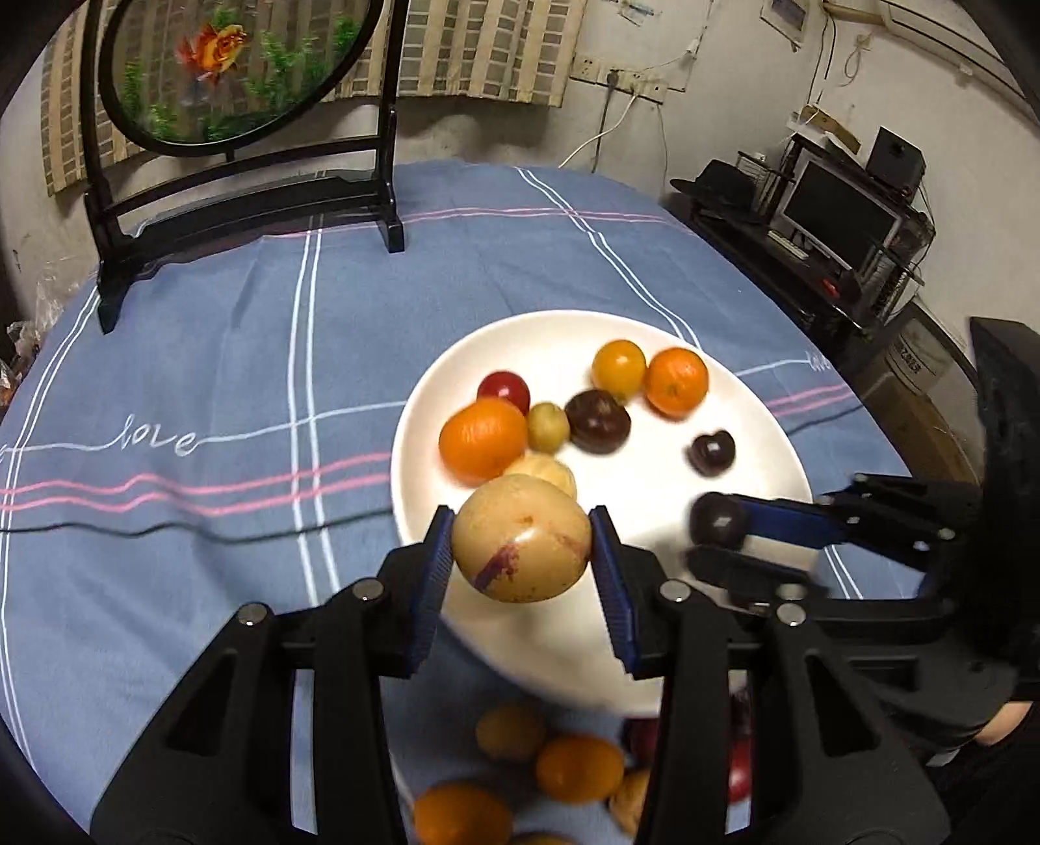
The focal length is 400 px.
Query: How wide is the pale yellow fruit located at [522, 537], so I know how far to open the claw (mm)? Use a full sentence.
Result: Measured across, the pale yellow fruit located at [522, 537] comes to 37 mm.
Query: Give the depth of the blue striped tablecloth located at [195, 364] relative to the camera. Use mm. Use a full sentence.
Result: From the viewpoint of this photo, the blue striped tablecloth located at [195, 364] is 223 mm away.
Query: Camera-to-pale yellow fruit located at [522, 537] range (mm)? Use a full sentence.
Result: The picture puts the pale yellow fruit located at [522, 537] at a depth of 95 mm.
